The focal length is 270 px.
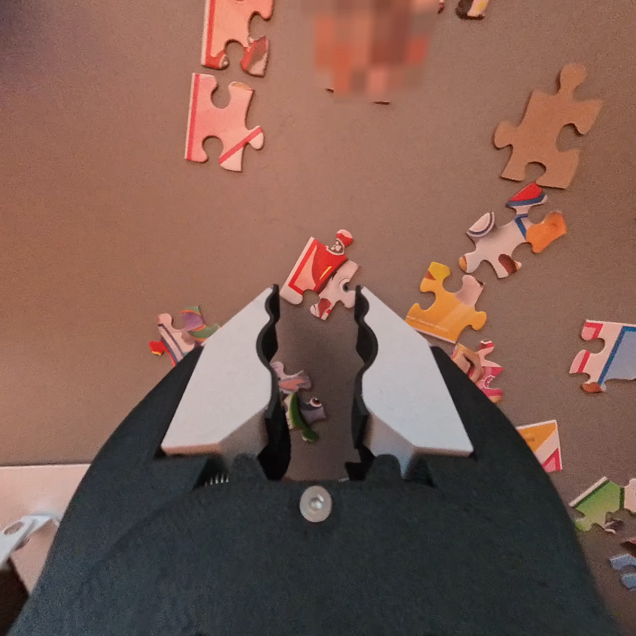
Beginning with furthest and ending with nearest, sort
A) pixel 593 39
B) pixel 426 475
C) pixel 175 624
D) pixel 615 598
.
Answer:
1. pixel 615 598
2. pixel 593 39
3. pixel 426 475
4. pixel 175 624

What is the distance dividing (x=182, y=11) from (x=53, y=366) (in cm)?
23.3

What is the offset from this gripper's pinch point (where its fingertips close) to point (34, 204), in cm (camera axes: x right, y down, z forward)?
(-17.6, -5.5, 1.3)

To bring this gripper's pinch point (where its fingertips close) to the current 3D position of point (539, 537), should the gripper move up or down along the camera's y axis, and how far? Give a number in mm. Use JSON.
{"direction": "down", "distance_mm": 55}

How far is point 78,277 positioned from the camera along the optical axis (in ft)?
0.57

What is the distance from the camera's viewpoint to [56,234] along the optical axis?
0.17 m

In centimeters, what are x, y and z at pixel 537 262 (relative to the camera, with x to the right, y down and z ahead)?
(12.1, -3.0, 14.7)

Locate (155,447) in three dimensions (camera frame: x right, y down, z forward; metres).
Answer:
(-0.038, 0.030, 0.062)

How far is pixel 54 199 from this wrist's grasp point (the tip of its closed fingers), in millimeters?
171

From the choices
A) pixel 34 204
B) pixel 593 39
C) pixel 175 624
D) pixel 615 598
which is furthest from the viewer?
pixel 615 598

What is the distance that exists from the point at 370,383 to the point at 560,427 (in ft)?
0.56

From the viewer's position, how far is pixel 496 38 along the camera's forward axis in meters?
0.12

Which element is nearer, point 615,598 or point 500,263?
point 500,263

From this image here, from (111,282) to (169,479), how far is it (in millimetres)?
166

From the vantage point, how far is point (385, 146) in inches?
5.50

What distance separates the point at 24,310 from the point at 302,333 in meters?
0.19

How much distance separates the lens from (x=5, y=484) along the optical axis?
0.22 m

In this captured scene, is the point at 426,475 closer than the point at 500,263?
Yes

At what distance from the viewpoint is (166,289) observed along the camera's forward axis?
0.17 metres

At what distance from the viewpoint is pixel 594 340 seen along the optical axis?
154mm

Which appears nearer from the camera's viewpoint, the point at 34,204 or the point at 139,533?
the point at 139,533

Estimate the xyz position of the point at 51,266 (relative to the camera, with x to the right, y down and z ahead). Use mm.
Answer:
(-174, -33, 174)

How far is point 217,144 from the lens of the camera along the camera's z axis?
0.15 meters

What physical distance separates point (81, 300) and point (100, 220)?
5.6cm

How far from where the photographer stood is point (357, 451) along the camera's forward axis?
0.19m

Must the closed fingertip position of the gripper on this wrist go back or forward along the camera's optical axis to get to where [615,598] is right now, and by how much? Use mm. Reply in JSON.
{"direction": "forward", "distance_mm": 44}
